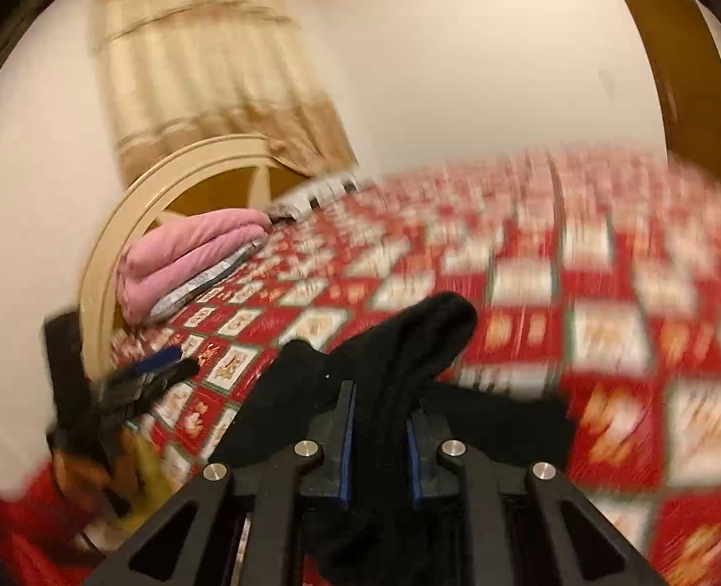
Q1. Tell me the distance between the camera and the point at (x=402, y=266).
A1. 0.497 metres

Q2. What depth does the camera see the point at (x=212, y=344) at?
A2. 0.477 metres

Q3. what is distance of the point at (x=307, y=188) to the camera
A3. 1.334 metres

